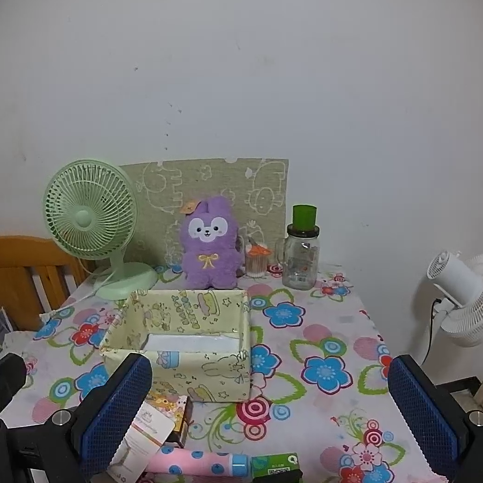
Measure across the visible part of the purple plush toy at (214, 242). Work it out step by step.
Actual size ≈ 12.5 cm
Edges: (182, 245), (235, 241)
Size in pixels = √((235 - 182)² + (245 - 241)²) = 53 px
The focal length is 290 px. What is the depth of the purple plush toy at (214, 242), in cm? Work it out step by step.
Distance from the camera = focal length · actual size / size in pixels = 290 · 12.5 / 53 = 68.4 cm
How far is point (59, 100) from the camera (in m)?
0.520
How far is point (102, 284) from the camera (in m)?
0.618
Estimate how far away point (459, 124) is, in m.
0.612
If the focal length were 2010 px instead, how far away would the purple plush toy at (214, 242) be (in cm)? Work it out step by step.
Distance from the camera = focal length · actual size / size in pixels = 2010 · 12.5 / 53 = 474.1 cm
